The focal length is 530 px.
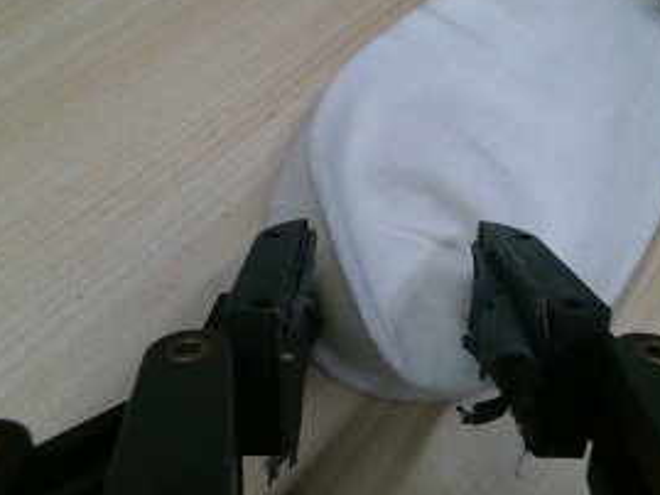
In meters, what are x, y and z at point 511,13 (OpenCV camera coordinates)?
(0.052, -0.067, 0.149)

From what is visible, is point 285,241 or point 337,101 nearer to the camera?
point 285,241

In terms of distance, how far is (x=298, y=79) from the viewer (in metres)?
0.139

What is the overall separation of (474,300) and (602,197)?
2.08 inches

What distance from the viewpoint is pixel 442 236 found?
0.102 meters

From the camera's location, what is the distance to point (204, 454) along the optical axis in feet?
0.172

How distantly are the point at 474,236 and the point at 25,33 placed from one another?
4.76 inches

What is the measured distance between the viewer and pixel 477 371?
9.3 centimetres

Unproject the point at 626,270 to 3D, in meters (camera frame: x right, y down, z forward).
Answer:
(0.068, 0.005, 0.119)

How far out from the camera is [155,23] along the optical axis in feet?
0.464

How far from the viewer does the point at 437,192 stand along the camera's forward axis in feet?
0.347

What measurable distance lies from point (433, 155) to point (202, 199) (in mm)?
52

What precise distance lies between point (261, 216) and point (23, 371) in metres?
0.055

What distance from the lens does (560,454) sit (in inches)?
2.80

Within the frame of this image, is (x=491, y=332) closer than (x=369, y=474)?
Yes

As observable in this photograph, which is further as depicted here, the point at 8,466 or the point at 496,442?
the point at 496,442

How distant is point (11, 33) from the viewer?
0.134m

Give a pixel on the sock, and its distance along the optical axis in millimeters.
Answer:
(526,106), 131 millimeters
